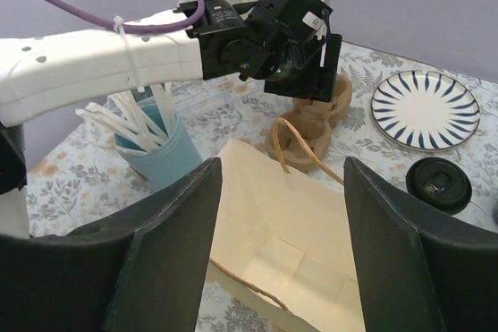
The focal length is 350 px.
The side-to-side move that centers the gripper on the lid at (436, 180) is 0.216 metres right.
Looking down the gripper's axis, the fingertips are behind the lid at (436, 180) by 0.175 metres.
